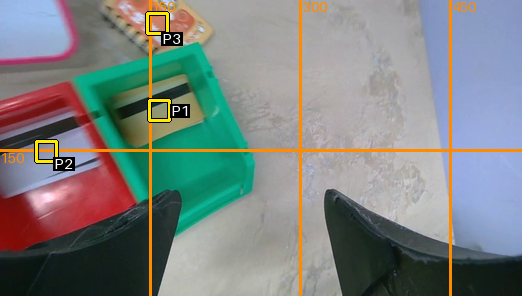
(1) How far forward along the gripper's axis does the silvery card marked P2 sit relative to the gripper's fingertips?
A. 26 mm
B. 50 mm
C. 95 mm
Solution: C
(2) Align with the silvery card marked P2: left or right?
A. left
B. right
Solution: A
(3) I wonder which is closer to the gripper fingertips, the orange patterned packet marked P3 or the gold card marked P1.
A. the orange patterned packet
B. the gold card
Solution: B
